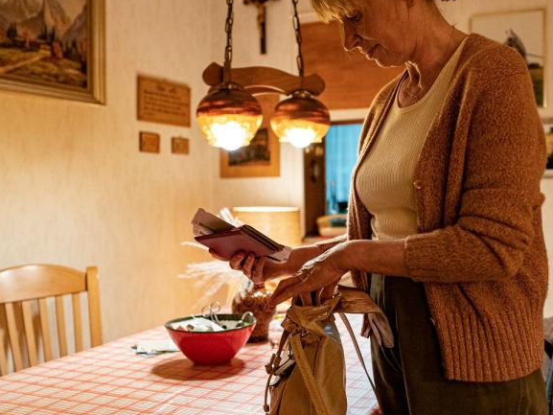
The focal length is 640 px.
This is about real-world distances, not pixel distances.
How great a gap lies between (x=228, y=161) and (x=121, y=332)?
1039 mm

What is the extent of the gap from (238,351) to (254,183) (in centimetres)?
180

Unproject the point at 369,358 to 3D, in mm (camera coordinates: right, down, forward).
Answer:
(245, 396, 1666)

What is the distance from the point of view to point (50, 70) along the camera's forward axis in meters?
2.47

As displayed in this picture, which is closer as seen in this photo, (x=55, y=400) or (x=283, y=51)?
(x=55, y=400)

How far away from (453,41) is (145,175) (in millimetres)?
2134

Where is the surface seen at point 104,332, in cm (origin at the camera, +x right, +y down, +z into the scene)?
(-73, 53, 283)

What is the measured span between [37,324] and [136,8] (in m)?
1.44

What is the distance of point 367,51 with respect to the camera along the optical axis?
46.9 inches

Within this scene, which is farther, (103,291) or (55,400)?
(103,291)

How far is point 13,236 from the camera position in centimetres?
239

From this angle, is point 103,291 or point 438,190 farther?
point 103,291

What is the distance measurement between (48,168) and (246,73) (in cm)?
91

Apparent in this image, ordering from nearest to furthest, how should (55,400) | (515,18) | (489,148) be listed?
(489,148)
(55,400)
(515,18)

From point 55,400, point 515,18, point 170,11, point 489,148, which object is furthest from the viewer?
point 170,11

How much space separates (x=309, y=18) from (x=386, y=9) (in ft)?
7.09

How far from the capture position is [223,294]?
11.3 feet

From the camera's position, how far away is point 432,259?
0.96 meters

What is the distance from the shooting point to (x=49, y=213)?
2526 millimetres

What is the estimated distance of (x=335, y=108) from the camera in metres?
3.14

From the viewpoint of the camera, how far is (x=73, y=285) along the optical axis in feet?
7.40

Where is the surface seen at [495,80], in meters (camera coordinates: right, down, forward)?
(0.34, -0.20, 0.95)

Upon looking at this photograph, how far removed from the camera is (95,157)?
2.73 metres
